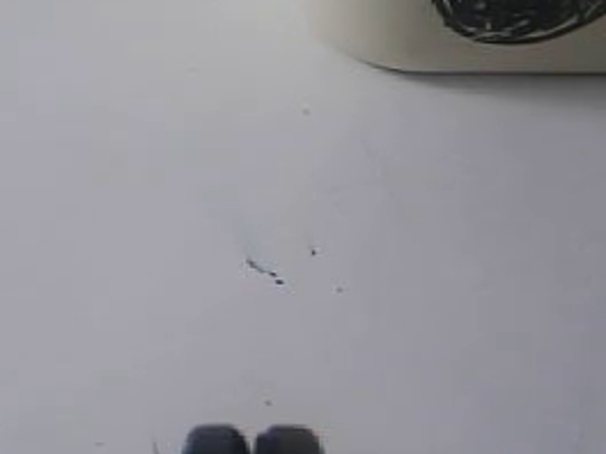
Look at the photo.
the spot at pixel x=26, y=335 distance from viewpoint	278 millimeters
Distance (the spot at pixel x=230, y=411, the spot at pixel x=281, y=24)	177 millimeters
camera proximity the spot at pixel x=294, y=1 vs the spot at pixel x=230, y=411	The spot at pixel x=230, y=411
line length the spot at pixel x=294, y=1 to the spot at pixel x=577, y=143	117 millimeters
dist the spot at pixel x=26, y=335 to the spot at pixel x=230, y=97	119 millimeters
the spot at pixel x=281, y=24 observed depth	399 millimeters
